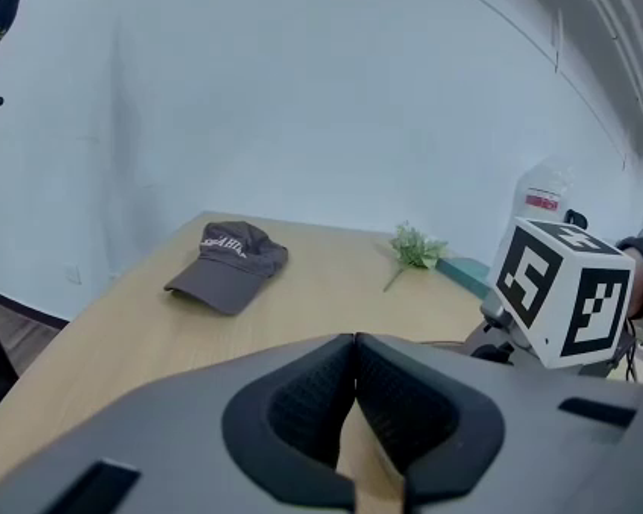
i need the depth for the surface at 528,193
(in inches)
44.5

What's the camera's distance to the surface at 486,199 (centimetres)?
115.2

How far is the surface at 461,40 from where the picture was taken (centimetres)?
77.3

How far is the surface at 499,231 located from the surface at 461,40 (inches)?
48.6

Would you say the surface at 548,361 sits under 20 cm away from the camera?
Yes

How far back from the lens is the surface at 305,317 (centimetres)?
37.0

